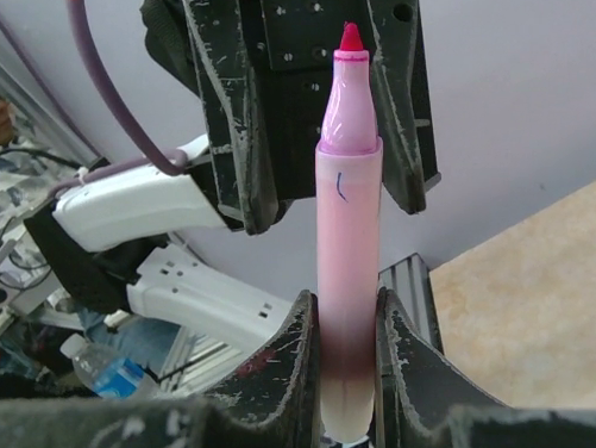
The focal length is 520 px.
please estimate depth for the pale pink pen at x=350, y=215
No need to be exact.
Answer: ~11 centimeters
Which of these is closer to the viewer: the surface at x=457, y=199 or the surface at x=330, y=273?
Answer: the surface at x=330, y=273
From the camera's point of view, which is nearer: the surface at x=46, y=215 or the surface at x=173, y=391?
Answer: the surface at x=46, y=215
